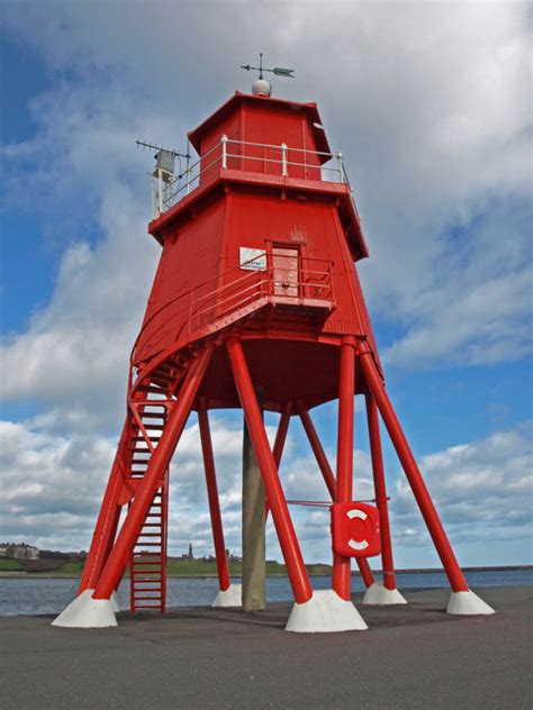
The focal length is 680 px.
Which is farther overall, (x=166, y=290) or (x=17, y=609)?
(x=17, y=609)

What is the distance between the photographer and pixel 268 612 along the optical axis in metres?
19.3

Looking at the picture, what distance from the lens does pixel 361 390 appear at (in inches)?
831

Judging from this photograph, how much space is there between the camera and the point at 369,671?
350 inches

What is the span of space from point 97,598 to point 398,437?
7.83m

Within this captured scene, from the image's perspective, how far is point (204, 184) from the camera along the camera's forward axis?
19.3 metres

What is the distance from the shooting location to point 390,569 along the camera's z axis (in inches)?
805

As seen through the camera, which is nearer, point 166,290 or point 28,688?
point 28,688

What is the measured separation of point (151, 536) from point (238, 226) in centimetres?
888

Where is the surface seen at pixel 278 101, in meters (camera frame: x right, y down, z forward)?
(0.37, -8.03, 21.47)

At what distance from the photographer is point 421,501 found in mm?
16328

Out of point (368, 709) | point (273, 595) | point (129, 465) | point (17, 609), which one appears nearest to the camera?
point (368, 709)

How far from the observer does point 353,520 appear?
47.5 ft

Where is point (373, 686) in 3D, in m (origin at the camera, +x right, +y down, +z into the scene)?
(1.26, 3.89, 7.93)

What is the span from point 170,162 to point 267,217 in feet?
16.1

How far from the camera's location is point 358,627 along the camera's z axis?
13289 millimetres

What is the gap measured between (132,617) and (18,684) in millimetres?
10239

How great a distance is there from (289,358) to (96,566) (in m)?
7.53

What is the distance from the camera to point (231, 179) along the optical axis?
1838cm

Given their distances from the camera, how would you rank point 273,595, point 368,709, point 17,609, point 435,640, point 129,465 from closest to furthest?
point 368,709
point 435,640
point 129,465
point 17,609
point 273,595

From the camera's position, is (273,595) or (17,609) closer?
(17,609)

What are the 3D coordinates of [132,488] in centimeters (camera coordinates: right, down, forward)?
(-360, 357, 1819)

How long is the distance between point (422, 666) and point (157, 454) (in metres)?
7.92
